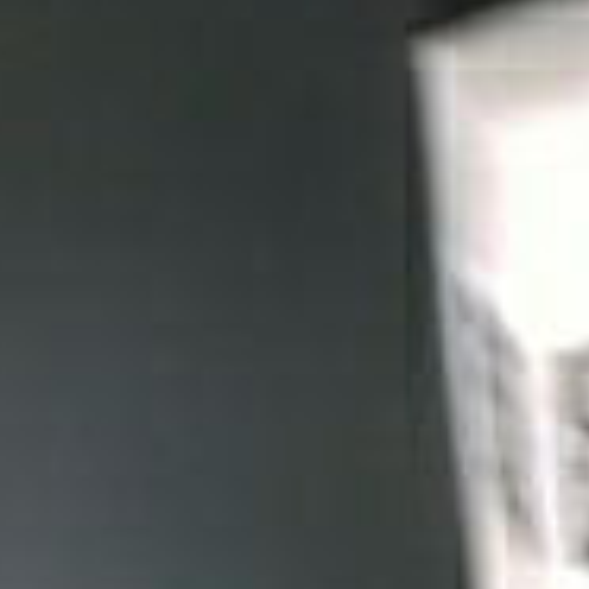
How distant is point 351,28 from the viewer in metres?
0.17

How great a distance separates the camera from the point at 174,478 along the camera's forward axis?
0.18 meters

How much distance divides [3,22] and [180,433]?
0.05 m

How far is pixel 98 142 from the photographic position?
0.16 m

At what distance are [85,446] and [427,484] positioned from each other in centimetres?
6.2

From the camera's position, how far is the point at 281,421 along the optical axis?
0.18m

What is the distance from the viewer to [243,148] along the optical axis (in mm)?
168

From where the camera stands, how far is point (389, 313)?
17.8cm

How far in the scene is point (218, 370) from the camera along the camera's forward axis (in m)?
0.17

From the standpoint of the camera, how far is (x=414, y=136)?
0.17m

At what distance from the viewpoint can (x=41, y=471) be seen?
0.17 meters

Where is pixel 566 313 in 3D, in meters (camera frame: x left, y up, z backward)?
(-0.039, -0.001, -0.152)

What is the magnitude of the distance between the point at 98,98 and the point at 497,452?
7.4 cm

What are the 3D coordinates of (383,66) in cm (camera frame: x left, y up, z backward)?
(-1.5, 2.2, -17.0)

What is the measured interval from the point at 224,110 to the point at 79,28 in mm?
25

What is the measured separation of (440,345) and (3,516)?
79 mm

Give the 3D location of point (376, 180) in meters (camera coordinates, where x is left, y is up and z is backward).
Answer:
(-0.014, 0.011, -0.173)

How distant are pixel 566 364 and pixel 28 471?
0.09 meters
